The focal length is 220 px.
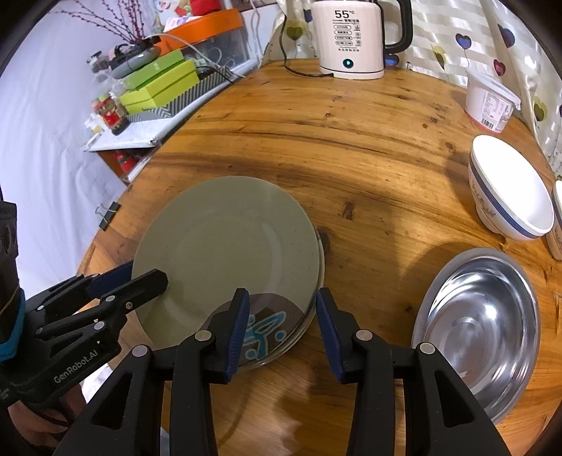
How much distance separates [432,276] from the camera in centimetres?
13.8

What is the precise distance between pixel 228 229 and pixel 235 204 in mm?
21

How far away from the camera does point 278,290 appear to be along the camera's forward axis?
132 mm

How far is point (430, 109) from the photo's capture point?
0.24m

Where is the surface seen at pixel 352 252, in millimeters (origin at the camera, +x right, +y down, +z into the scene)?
(56, 11, 163)

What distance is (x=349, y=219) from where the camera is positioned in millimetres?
178

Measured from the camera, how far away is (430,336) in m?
0.11

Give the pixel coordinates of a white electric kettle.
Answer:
[351,35]

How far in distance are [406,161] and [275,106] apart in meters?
0.22

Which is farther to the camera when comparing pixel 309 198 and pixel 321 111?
pixel 321 111

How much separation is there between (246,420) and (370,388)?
12.0 centimetres

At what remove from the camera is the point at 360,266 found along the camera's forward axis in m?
0.16

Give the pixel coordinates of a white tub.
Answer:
[490,102]

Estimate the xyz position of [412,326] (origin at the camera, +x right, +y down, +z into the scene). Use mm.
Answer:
(95, 64, 125)

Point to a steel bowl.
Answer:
(481, 326)

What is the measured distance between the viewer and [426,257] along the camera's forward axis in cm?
14.6

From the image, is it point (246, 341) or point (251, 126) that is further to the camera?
point (251, 126)

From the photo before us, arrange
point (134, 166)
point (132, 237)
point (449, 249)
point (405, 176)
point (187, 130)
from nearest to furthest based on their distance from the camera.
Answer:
point (449, 249), point (405, 176), point (132, 237), point (187, 130), point (134, 166)

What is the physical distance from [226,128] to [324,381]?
13.40 inches

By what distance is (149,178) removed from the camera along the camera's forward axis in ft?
0.93

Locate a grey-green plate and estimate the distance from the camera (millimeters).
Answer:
[225,253], 158 millimeters
